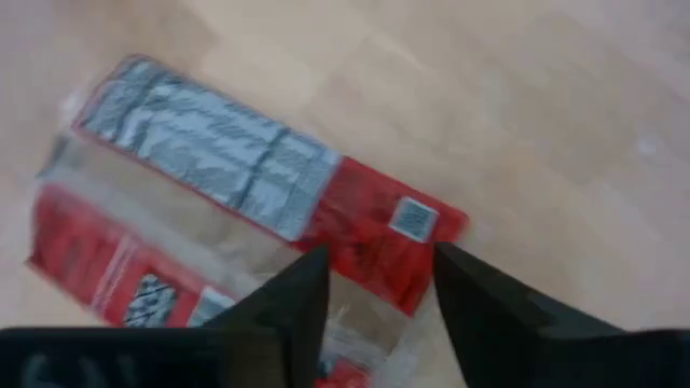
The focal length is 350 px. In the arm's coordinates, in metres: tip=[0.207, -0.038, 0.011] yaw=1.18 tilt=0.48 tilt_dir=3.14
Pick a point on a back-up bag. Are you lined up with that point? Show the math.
Back-up bag: at (377, 231)
Spot straight below the gripper: (384, 251)
Gap right in the image ≈ -0.002 m
Gap up in the image ≈ 0.008 m
Image right, in the arm's axes = (cos(yaw), sin(yaw)) = (cos(1.18), sin(1.18)) = (0.381, 0.925)
Image up, in the arm's axes = (-sin(yaw), cos(yaw)) = (-0.925, 0.381)
Move = gap right * image right + gap up * image up = -0.002 * (0.381, 0.925) + 0.008 * (-0.925, 0.381) = (-0.008, 0.001) m
New position = tip + move = (0.207, -0.038) + (-0.008, 0.001) = (0.199, -0.037) m
Distance to move = sqrt((-0.008)^2 + 0.001^2) = 0.008 m
Lined up (within 0.02 m)? 0.008 < 0.02, so yes
